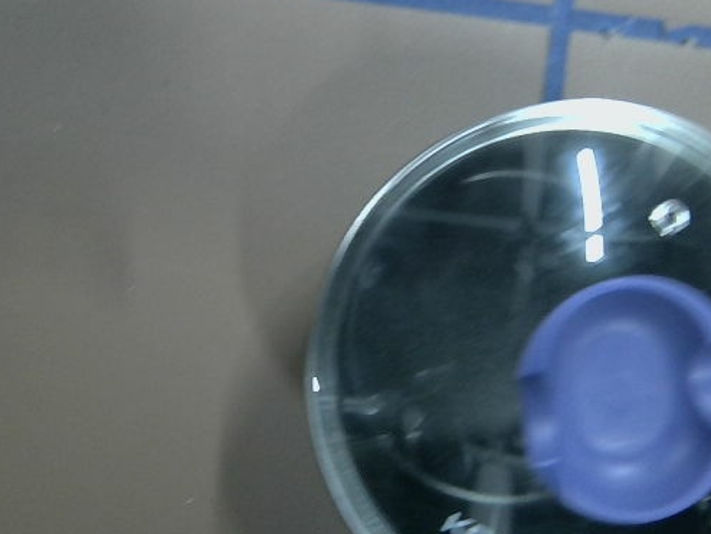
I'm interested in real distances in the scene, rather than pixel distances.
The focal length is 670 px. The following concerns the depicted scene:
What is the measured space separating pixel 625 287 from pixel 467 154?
8.3 cm

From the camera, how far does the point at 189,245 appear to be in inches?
12.02

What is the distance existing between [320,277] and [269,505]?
10.7 centimetres

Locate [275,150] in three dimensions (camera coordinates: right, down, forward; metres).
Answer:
(-0.036, -0.053, 0.304)

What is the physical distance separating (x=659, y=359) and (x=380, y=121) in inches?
6.67

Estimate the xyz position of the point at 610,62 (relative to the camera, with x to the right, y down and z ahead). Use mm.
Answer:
(117, -94, 304)

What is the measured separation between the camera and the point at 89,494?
30.7 cm

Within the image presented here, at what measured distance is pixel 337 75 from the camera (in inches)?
11.95

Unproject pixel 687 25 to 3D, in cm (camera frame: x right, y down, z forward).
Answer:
(15.3, -11.2, 30.4)

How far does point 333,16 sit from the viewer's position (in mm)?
303

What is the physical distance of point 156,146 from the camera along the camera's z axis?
30.4 cm

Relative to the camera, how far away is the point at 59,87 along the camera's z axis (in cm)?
30.3

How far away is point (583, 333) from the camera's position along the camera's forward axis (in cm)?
18.1

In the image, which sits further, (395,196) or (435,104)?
(435,104)

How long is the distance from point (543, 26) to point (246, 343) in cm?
19.8

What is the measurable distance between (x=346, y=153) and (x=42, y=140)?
135mm

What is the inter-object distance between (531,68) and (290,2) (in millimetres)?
114

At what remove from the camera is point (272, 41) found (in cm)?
30.3

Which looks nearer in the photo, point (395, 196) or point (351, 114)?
point (395, 196)

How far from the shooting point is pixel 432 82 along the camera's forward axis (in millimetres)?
304

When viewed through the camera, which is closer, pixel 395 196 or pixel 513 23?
pixel 395 196
